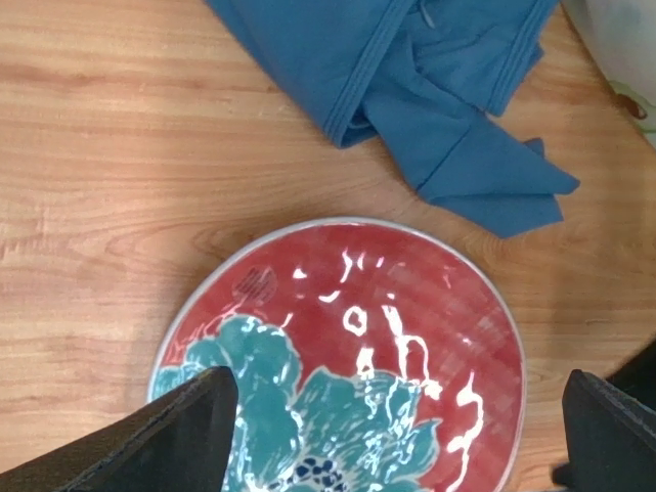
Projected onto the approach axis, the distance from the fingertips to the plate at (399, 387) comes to 13.4 centimetres.
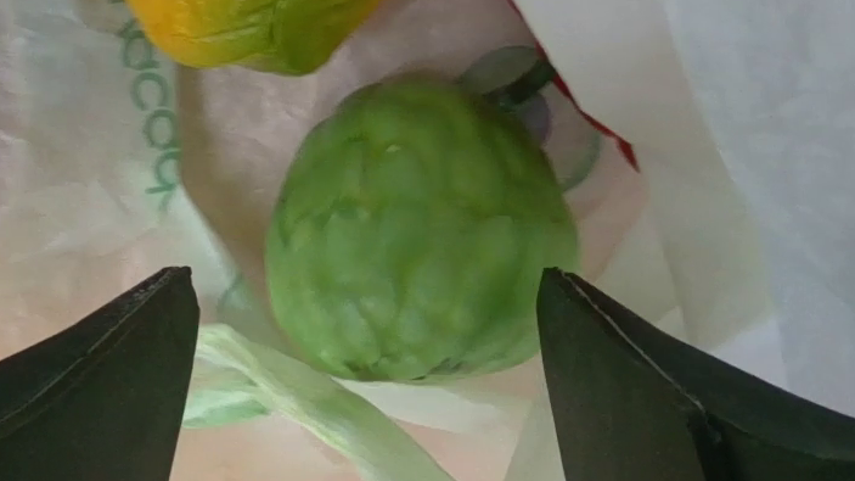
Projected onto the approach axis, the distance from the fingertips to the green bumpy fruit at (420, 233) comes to 0.8 centimetres.
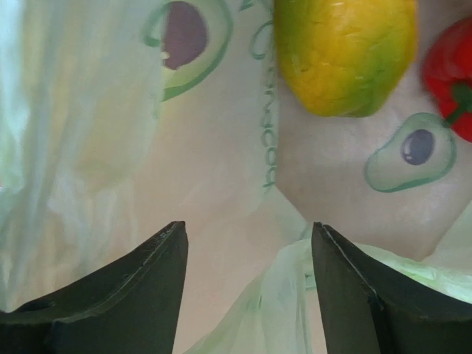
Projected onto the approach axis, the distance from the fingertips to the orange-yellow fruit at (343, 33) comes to 6.9 centimetres.
